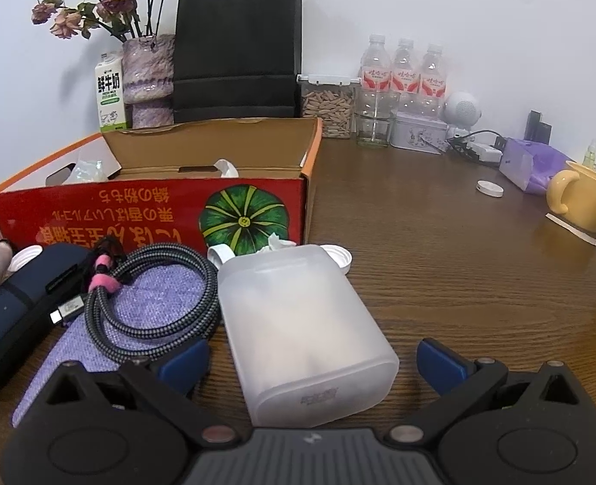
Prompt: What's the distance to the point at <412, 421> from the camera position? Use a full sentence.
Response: From where the picture was taken, the point at <412, 421> is about 2.2 inches away.

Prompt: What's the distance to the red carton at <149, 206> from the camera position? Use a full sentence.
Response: From where the picture was taken, the red carton at <149, 206> is about 7.9 inches away.

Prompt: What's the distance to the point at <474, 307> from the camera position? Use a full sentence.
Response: From where the picture was taken, the point at <474, 307> is about 7.7 inches away.

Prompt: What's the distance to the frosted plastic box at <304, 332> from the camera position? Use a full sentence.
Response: From where the picture was taken, the frosted plastic box at <304, 332> is about 4.6 inches away.

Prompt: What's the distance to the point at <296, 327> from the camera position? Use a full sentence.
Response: From where the picture was taken, the point at <296, 327> is about 4.6 inches away.

